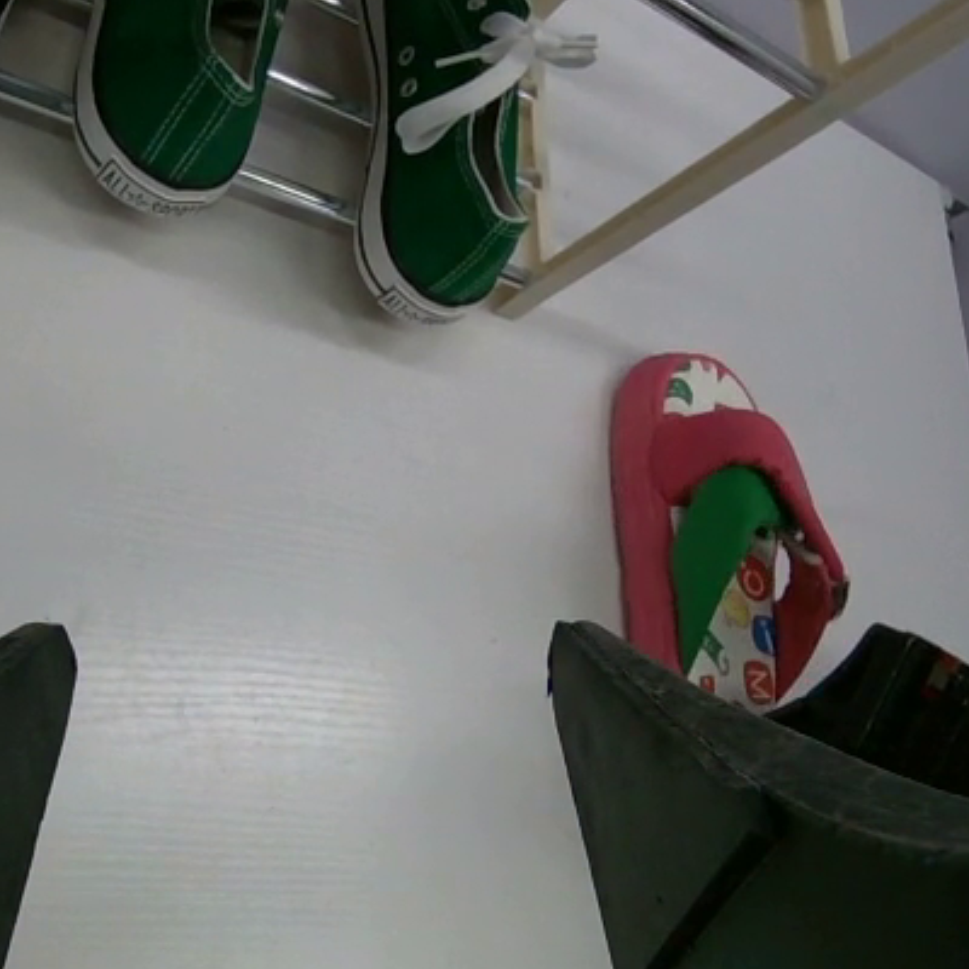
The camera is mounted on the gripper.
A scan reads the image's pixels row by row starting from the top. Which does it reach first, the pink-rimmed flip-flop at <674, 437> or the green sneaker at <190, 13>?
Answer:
the green sneaker
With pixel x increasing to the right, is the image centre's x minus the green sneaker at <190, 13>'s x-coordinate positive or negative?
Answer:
positive
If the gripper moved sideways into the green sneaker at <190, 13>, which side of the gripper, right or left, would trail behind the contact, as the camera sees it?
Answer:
right
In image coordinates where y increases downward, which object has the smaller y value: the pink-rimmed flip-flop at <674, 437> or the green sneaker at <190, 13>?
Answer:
the green sneaker
